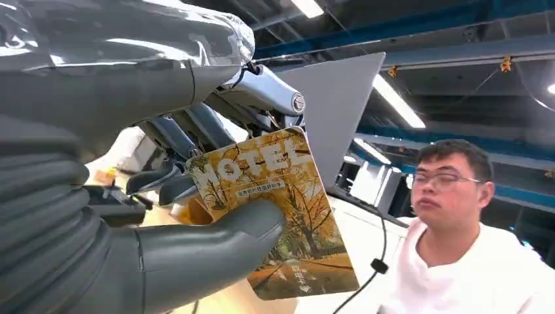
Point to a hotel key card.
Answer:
(306, 219)

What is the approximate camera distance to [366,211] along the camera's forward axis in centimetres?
45.7
